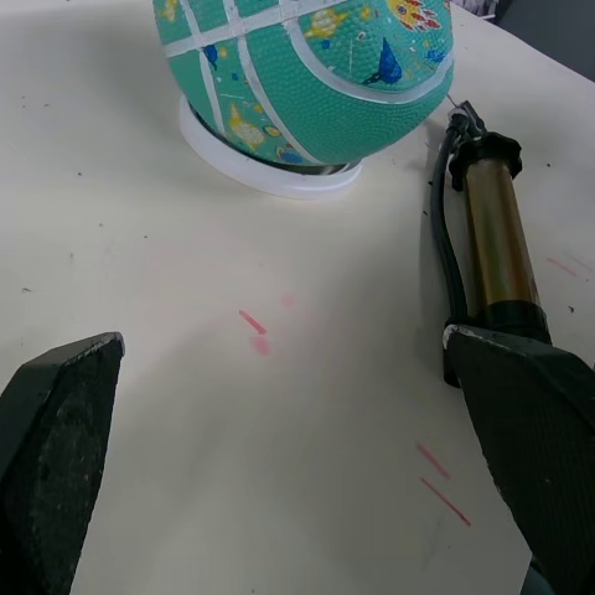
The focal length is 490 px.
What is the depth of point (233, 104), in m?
0.216
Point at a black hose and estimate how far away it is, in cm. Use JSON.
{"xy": [458, 304], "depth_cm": 24.0}
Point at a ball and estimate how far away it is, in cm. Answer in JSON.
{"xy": [301, 81], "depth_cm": 19.2}
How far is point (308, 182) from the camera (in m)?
0.265
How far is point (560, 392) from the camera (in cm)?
6.8
